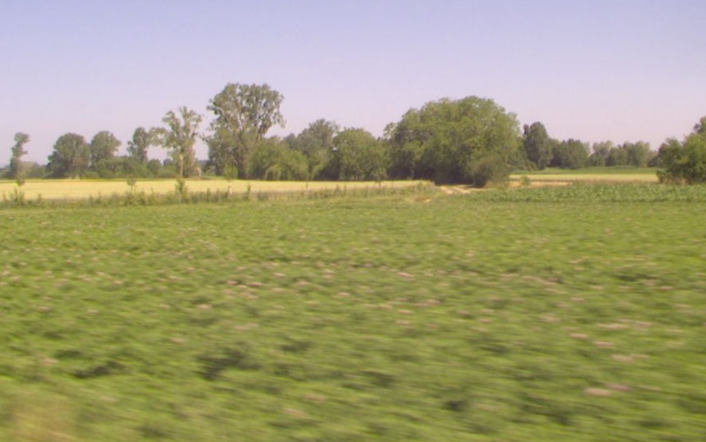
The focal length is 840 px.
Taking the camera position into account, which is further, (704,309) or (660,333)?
(704,309)

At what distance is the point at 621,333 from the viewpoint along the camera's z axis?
8827 mm

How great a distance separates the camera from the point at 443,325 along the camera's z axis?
9325 mm

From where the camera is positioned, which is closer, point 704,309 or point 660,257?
point 704,309

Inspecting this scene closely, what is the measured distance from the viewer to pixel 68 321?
9.28 metres

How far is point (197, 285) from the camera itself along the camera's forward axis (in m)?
13.3

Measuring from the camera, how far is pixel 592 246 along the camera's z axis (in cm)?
2132

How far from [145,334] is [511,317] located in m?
4.47

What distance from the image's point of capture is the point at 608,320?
392 inches

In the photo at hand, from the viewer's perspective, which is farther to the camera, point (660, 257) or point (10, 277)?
point (660, 257)

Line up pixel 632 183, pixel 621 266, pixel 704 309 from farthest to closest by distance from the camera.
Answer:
pixel 632 183, pixel 621 266, pixel 704 309

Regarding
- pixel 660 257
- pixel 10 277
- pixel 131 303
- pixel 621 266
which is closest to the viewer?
pixel 131 303

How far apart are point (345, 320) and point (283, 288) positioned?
4.37 meters

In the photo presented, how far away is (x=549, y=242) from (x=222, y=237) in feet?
30.7

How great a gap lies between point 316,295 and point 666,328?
194 inches

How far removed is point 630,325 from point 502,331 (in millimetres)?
2175

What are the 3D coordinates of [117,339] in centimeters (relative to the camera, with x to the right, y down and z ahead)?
(-234, 112, 856)

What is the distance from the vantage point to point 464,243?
21.7 meters

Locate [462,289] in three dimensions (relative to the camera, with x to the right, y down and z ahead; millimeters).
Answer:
(1609, 959, 12357)

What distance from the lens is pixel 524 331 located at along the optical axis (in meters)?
8.68

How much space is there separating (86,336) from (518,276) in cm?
835

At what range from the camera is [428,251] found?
64.0 ft

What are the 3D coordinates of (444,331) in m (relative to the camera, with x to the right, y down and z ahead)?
(1.02, 1.16, 9.36)
